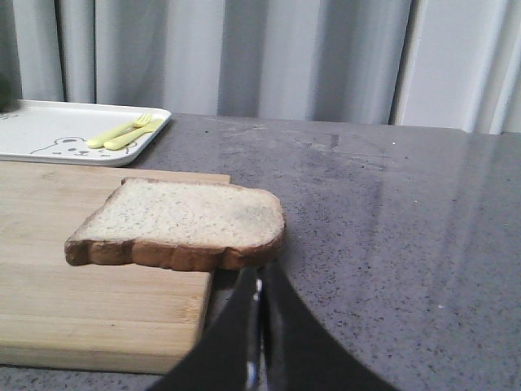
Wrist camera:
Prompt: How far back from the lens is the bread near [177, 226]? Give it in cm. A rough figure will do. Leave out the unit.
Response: 28

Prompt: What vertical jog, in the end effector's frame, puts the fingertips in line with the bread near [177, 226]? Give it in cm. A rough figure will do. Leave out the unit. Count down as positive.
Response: 5

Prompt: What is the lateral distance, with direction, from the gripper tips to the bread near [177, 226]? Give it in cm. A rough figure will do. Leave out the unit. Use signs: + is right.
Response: -6

